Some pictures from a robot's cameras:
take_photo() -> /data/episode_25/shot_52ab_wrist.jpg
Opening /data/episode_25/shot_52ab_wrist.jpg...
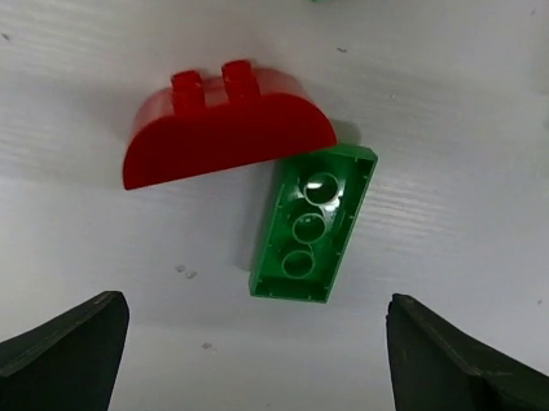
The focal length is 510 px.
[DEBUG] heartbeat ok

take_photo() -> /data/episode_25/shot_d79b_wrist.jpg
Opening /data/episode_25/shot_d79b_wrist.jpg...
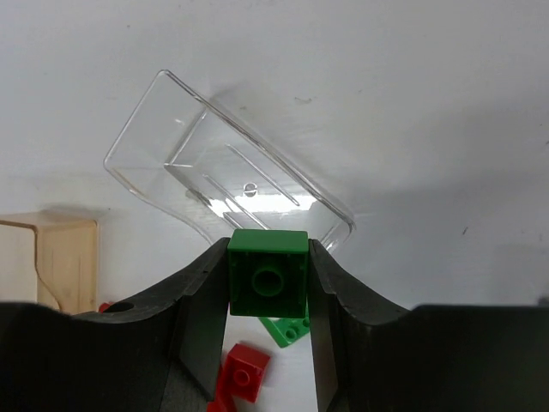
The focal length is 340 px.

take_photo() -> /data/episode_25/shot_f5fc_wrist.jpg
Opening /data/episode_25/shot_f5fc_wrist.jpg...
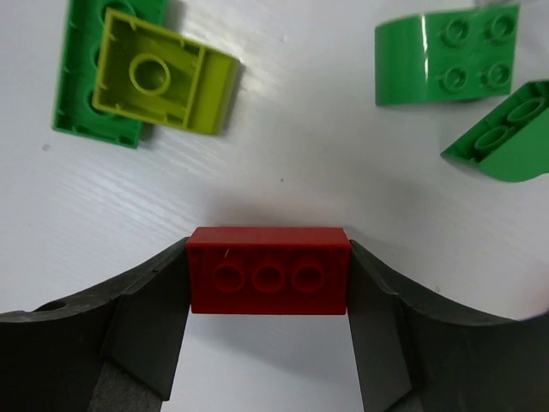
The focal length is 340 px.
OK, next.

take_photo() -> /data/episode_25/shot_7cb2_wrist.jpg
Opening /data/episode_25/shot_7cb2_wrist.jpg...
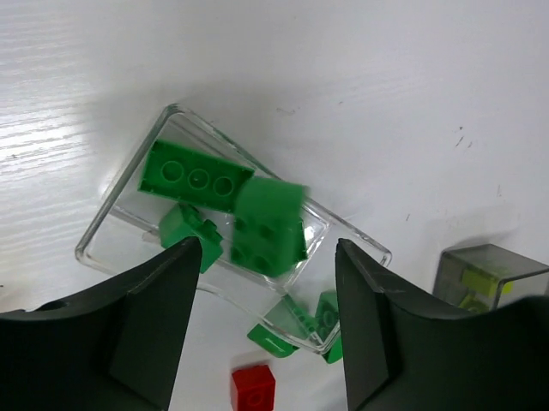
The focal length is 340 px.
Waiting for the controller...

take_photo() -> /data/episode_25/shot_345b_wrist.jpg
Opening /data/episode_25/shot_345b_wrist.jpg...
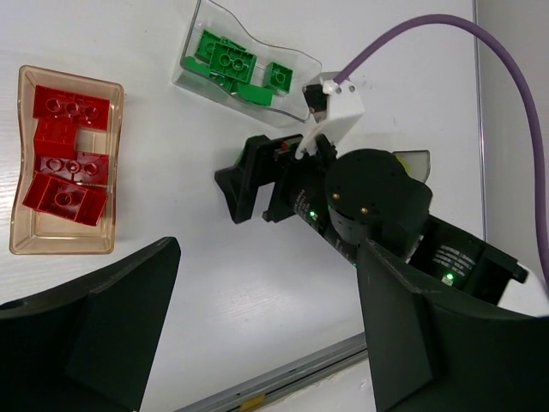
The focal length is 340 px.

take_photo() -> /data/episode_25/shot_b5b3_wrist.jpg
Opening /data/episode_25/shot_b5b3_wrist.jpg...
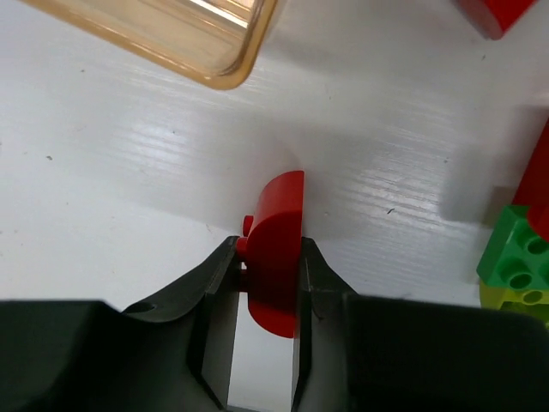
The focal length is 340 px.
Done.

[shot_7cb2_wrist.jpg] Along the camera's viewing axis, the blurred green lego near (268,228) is 19.7 centimeters out.
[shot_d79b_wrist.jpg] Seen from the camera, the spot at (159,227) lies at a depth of 29.5 centimeters.
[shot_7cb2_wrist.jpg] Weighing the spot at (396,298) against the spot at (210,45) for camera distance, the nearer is the spot at (396,298).
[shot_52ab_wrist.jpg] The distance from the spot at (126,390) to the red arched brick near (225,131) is 14.3 centimeters.
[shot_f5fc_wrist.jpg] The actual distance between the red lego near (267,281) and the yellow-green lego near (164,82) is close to 8.6 centimeters.
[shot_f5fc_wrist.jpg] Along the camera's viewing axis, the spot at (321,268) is 13.5 centimeters out.
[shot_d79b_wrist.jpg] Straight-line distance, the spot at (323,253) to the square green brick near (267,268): 2.2 centimeters.
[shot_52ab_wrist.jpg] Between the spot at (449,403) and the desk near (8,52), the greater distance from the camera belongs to the desk near (8,52).
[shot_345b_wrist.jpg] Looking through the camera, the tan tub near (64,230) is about 35.0 centimeters away.
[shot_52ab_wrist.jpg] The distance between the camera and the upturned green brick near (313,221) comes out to 18.8 centimeters.
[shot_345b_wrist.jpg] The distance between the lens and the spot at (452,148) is 63.6 centimeters.
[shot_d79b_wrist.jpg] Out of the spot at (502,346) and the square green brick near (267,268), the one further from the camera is the square green brick near (267,268).
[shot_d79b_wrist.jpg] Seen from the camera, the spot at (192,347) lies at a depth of 8.5 centimeters.
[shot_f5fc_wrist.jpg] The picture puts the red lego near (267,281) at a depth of 13.9 centimeters.
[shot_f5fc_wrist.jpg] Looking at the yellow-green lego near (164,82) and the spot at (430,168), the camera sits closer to the yellow-green lego near (164,82).
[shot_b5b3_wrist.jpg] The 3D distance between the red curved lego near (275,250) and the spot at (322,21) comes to 8.0 centimeters.
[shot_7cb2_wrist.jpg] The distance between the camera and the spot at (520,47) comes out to 28.6 centimeters.
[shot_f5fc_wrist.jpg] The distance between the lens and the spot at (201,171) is 15.5 centimeters.
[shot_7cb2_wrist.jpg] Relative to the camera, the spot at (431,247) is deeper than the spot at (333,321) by 5.1 centimeters.
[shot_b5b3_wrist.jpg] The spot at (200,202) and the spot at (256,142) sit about 3.8 centimeters from each other.
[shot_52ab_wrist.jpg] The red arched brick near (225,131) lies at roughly 14.4 centimeters from the camera.
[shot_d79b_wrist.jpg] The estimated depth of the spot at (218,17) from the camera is 26.8 centimeters.
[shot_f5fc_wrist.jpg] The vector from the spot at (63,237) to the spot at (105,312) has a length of 11.4 centimeters.
